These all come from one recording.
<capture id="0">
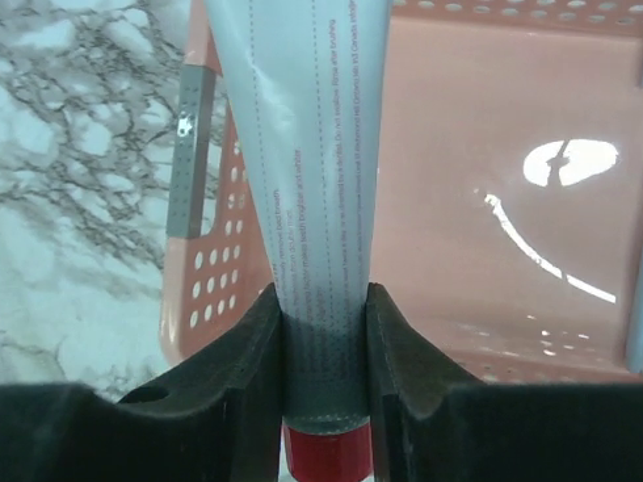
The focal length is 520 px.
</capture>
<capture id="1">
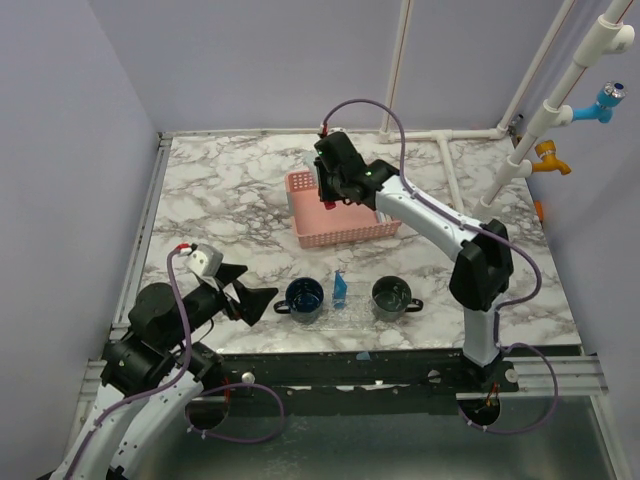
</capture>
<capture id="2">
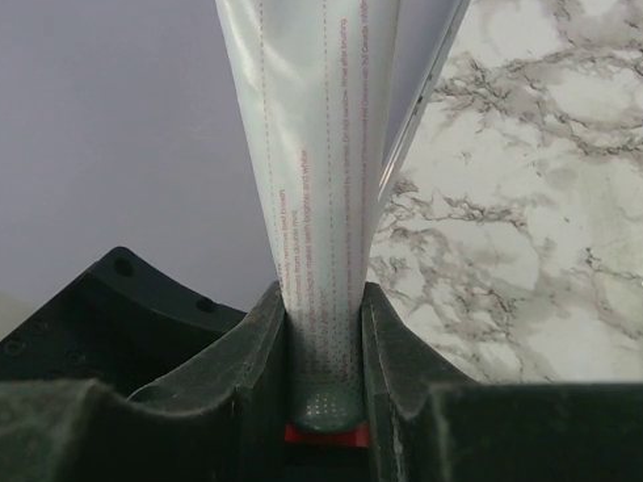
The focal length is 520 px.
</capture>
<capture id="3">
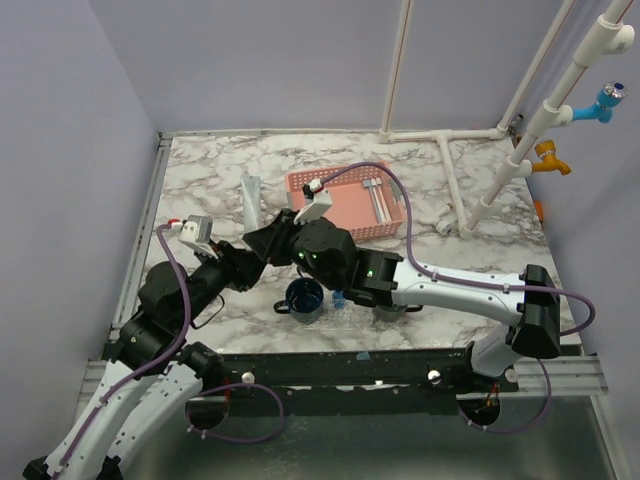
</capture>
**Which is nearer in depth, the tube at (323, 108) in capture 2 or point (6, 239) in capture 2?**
the tube at (323, 108) in capture 2

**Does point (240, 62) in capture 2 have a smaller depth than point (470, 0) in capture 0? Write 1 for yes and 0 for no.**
1

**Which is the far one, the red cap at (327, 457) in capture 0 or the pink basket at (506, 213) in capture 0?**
the pink basket

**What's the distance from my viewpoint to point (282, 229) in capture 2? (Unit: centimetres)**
10.7 cm

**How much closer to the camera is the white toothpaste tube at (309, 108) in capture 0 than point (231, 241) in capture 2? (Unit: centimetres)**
48.2 cm

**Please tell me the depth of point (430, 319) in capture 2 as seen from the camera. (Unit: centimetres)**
49.9 cm

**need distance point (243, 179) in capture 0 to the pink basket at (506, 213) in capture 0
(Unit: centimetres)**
15.3 cm

